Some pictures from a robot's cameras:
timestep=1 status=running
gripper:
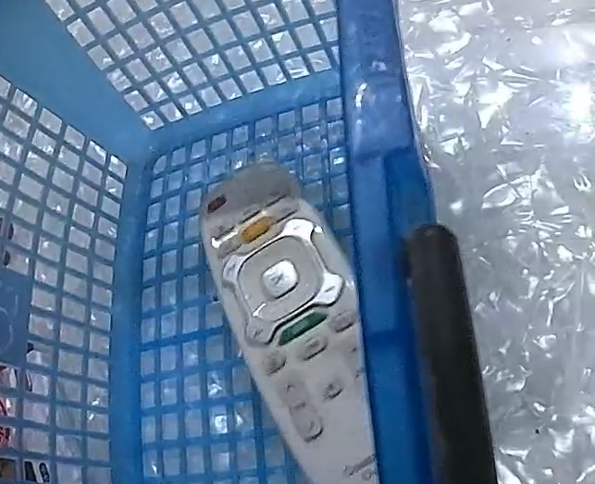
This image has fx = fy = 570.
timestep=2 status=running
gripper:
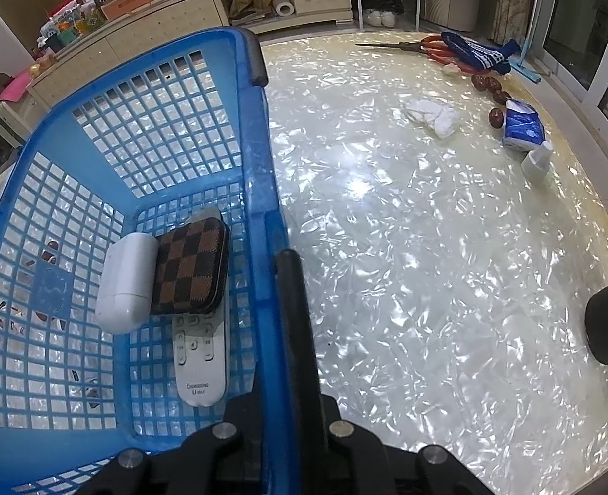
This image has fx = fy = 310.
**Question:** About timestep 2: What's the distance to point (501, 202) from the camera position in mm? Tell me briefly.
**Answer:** It's about 231 mm away.

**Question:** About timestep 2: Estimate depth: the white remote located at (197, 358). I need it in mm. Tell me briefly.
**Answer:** The camera is 175 mm from the white remote located at (197, 358).

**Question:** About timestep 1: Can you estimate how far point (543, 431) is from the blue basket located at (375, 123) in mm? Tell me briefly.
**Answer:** About 142 mm, straight-line.

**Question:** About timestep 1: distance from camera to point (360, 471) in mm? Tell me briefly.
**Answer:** 164 mm, roughly.

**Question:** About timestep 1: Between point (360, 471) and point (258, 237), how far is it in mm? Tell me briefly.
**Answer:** Straight line: 95 mm.

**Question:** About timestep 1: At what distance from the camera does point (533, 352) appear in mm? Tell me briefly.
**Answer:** I'd estimate 185 mm.

